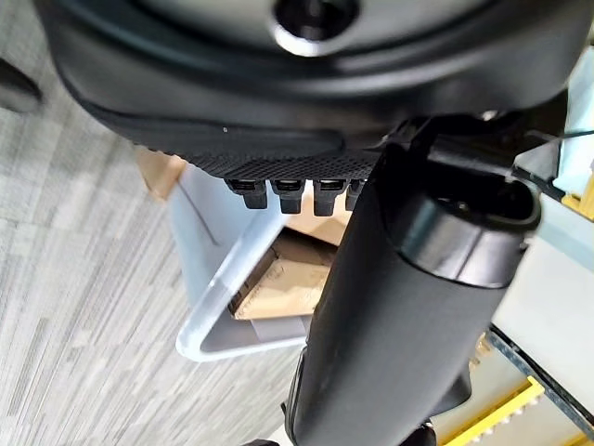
Checking: how far is point (x=24, y=313) from my camera right now?
(1) 0.718 metres
(2) 0.369 metres
=> (1)
Checking: how far is point (x=384, y=371) from my camera right now?
(1) 0.037 metres
(2) 0.071 metres
(3) 0.020 metres
(4) 0.134 metres
=> (2)
Checking: how far is point (x=280, y=291) from my camera right now?
(1) 2.186 metres
(2) 0.467 metres
(3) 1.010 metres
=> (2)
Checking: how far is point (x=364, y=401) from my camera right now?
(1) 0.077 metres
(2) 0.120 metres
(3) 0.188 metres
=> (1)
